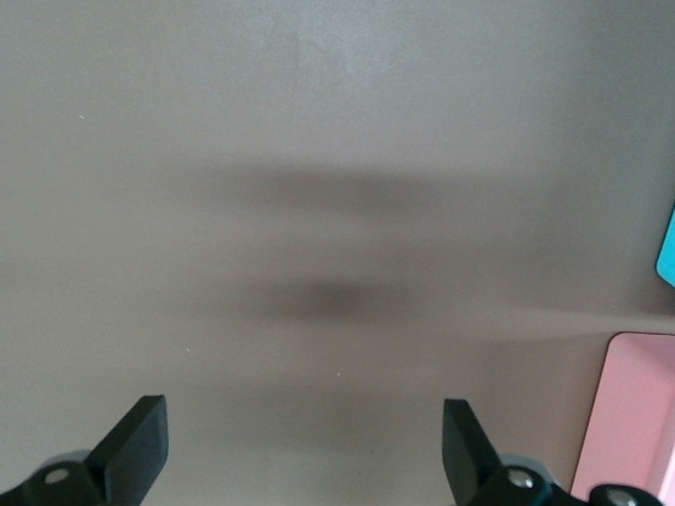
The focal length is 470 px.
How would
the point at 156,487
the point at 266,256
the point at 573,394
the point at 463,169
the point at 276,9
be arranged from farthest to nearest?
the point at 156,487
the point at 573,394
the point at 266,256
the point at 463,169
the point at 276,9

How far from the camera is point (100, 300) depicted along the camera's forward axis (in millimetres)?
376

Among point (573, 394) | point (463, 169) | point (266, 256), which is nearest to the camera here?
point (463, 169)

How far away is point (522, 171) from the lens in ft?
1.119

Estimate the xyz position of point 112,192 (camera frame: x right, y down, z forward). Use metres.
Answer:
(-0.168, -0.045, 0.348)

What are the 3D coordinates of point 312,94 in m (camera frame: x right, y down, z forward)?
(-0.017, -0.111, 0.325)

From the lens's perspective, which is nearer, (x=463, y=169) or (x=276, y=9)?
(x=276, y=9)

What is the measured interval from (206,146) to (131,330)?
0.165 m

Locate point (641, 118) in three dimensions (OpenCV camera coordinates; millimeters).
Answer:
(217, -96, 328)

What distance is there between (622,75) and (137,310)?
1.314 feet

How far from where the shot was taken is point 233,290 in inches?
14.65

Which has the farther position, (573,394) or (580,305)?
(573,394)

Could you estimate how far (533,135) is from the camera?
333 millimetres

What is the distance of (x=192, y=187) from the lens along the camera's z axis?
13.64 inches

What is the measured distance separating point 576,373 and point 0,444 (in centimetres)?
50.3

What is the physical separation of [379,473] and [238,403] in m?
0.143

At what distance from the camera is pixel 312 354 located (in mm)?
389

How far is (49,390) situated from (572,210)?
451mm

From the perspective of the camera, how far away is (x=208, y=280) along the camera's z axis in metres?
0.370

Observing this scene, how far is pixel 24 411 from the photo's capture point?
0.408 meters

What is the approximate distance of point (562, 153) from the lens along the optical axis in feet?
1.104

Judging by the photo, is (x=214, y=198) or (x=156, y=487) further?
(x=156, y=487)

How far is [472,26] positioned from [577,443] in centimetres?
35.8
